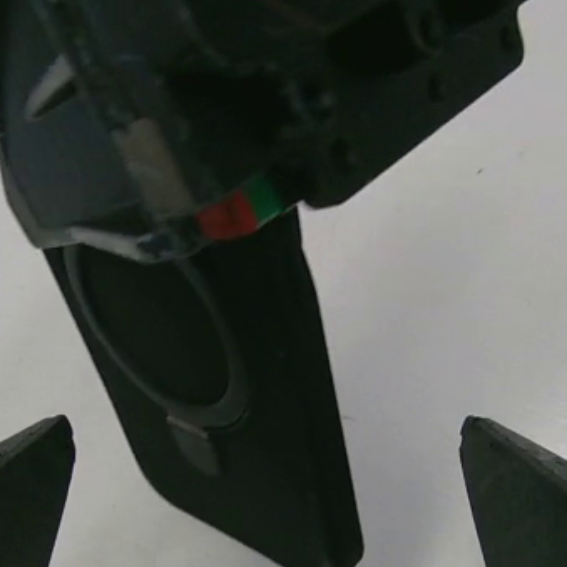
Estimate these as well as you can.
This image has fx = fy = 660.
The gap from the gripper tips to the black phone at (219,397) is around 0.019 m.
